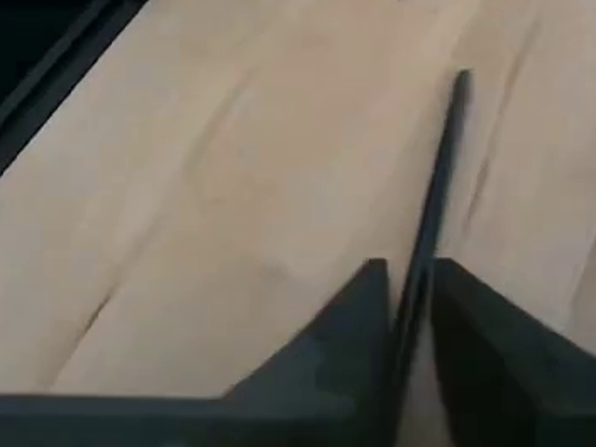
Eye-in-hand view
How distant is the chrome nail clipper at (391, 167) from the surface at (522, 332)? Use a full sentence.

I can't tell, because I don't see any chrome nail clipper.

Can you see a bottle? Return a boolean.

false

The surface at (12, 153) is how far from the camera? Use a full sentence.

From where the picture was taken, the surface at (12, 153) is about 12.9 cm away.

How far off is the surface at (473, 337) from whoever took this picture? Use a full sentence.

The camera sees the surface at (473, 337) at a depth of 7.7 cm.

which one closer to camera, the dark brush handle at (419, 258) or the surface at (121, 136)? Use a full sentence.

For the dark brush handle at (419, 258) versus the surface at (121, 136), closer to the camera is the dark brush handle at (419, 258).

From where this photo was taken, how far away is the thin dark brush at (439, 168)? Use a full sentence.

In camera coordinates, the thin dark brush at (439, 168) has a depth of 9.3 cm.

